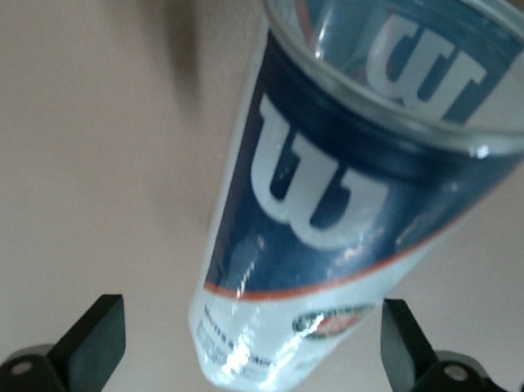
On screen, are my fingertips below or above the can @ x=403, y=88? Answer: Below.
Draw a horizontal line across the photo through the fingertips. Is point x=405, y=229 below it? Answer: No.
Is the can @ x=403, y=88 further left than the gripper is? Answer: No.
